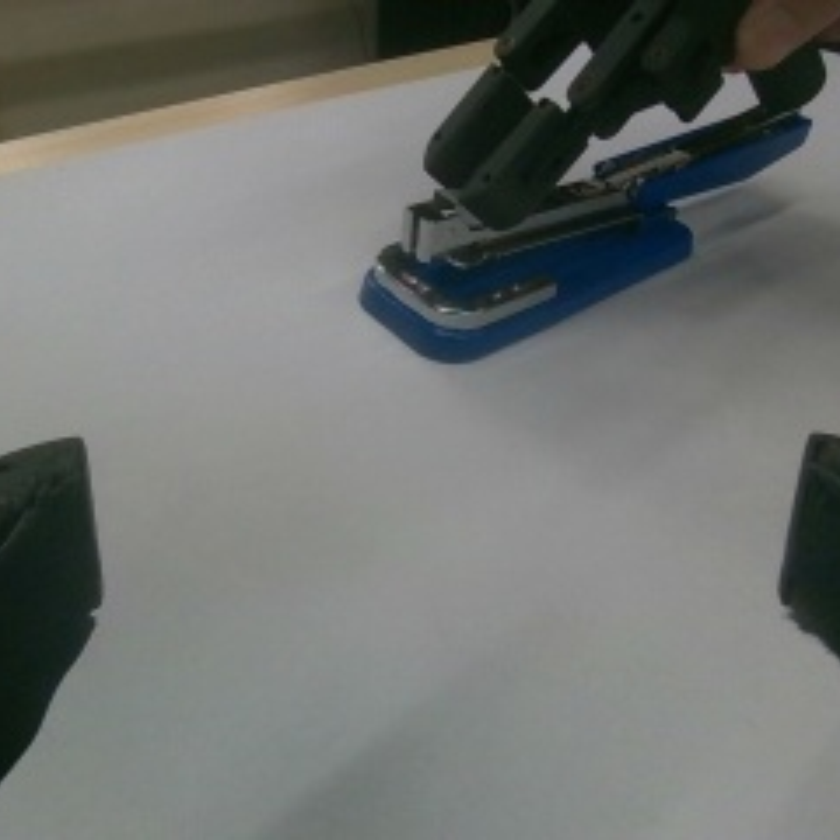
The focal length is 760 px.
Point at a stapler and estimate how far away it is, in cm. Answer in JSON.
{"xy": [523, 243], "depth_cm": 26.0}
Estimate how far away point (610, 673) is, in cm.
16.5
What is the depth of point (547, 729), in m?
0.155
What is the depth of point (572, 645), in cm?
17.0
